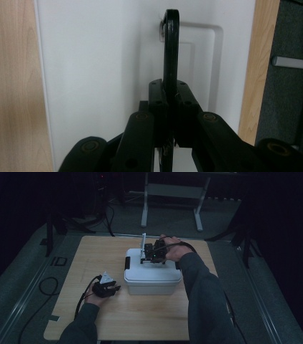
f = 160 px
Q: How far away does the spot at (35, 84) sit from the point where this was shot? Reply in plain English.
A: 23.7cm from the camera.
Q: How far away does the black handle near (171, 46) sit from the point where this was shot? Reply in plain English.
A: 8.6cm from the camera.
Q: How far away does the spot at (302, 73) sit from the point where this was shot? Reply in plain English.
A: 125.7cm from the camera.
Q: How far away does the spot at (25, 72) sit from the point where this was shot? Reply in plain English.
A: 23.0cm from the camera.
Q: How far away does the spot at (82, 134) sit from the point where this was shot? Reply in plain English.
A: 27.2cm from the camera.
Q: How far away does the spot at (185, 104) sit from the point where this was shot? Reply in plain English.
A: 8.0cm from the camera.
